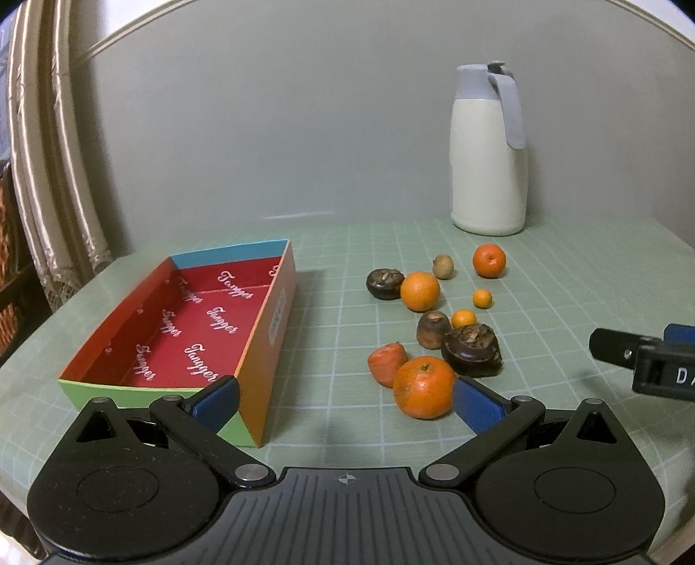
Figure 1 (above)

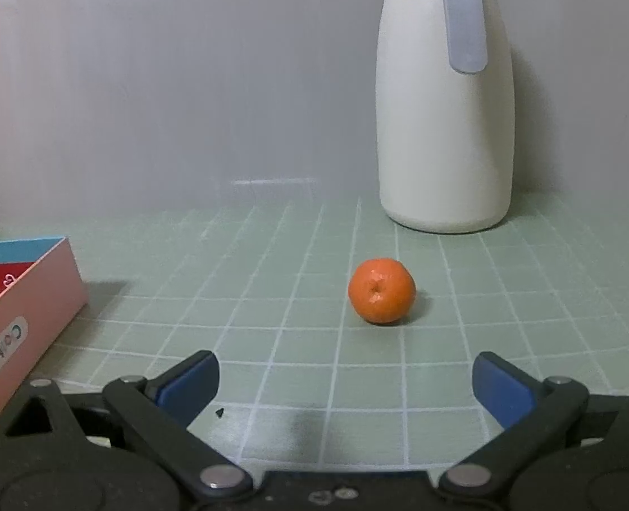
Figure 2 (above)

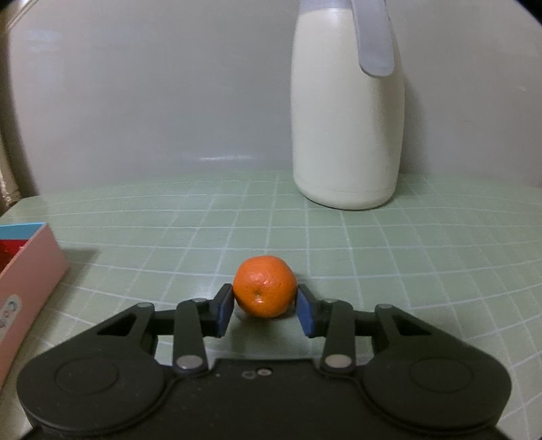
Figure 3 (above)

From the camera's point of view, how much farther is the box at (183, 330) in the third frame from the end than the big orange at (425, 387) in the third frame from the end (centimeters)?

roughly 12.9 centimetres

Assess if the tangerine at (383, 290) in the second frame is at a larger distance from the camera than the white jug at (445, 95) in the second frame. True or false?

false

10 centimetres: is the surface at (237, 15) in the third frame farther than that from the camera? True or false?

true

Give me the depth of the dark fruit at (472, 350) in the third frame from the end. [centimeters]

roughly 21.3 centimetres

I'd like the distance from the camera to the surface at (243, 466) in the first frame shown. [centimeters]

roughly 6.3 centimetres

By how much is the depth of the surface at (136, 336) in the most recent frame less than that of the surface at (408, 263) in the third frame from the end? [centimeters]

33.0 centimetres

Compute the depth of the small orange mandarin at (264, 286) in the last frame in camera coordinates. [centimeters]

roughly 12.3 centimetres

